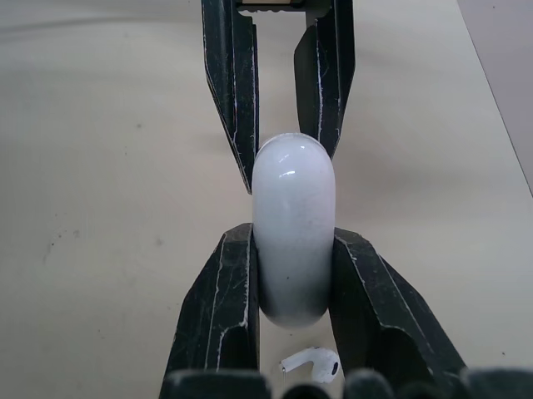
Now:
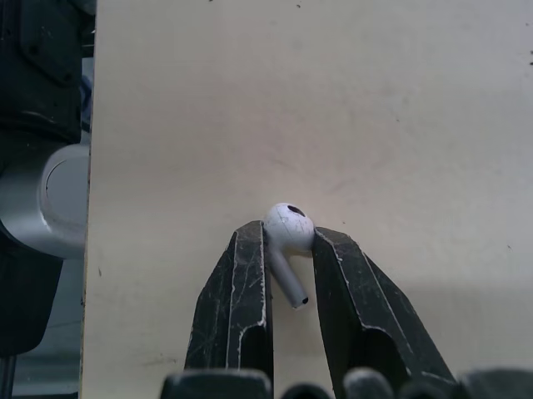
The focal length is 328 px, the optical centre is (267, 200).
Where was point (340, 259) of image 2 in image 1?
on the gripper
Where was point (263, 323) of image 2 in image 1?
on the gripper
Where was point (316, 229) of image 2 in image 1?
moved
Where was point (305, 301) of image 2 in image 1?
on the gripper
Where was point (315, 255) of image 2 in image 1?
on the gripper
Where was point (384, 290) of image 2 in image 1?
on the gripper
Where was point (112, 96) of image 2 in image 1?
out of view
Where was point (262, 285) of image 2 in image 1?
on the gripper
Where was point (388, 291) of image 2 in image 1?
on the gripper
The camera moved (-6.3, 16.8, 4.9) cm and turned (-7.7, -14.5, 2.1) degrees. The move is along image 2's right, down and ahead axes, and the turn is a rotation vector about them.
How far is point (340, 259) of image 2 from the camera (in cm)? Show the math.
Same point in image 1: it moves with the camera, so can't triangulate
Depth by eye ≈ 7.6 cm
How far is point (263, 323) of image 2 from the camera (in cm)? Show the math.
Same point in image 1: it moves with the camera, so can't triangulate
Depth by eye ≈ 5.9 cm
